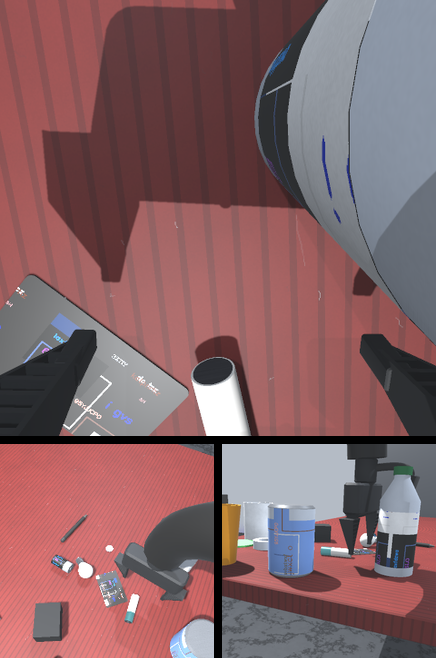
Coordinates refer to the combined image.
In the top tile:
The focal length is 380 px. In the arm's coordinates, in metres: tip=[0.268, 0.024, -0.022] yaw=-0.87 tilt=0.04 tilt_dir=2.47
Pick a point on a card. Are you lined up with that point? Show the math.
Card: at (110, 380)
Spot straight below the gripper: (227, 309)
Gap right in the image ≈ -0.050 m
Gap up in the image ≈ -0.036 m
Image right, in the arm's axes = (cos(yaw), sin(yaw)) = (cos(-0.87), sin(-0.87)) = (0.645, -0.764)
Image up, in the arm's axes = (-sin(yaw), cos(yaw)) = (0.764, 0.645)
Move = gap right × image right + gap up × image up = -0.050 × (0.645, -0.764) + (-0.036) × (0.764, 0.645) = (-0.060, 0.015) m
Goal = tip + move = (0.268, 0.024) + (-0.060, 0.015) = (0.208, 0.039) m
Distance to move = √((-0.060)² + 0.015²) = 0.062 m
Lined up (within 0.02 m)? 0.062 ≥ 0.02, so no
